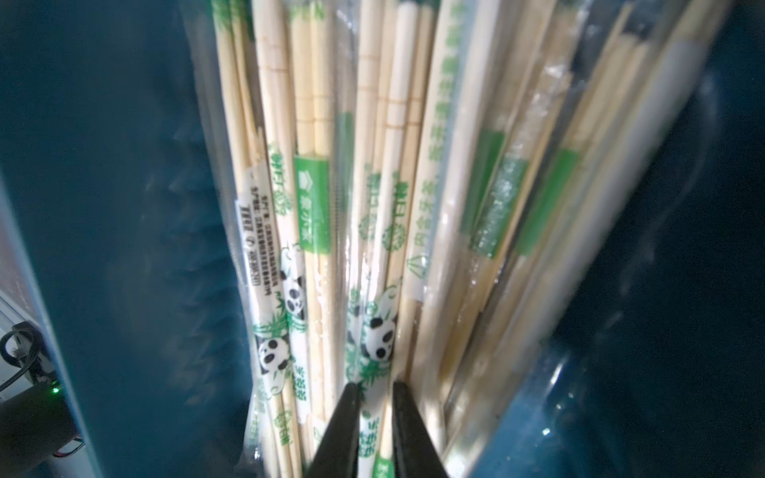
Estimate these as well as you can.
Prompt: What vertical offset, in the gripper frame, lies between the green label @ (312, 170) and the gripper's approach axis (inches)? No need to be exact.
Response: 3 up

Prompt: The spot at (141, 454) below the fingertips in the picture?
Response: yes

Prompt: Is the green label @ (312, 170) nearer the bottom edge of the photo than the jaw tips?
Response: no

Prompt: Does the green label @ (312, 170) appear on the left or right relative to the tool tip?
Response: left

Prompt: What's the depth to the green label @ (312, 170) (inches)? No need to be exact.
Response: 3

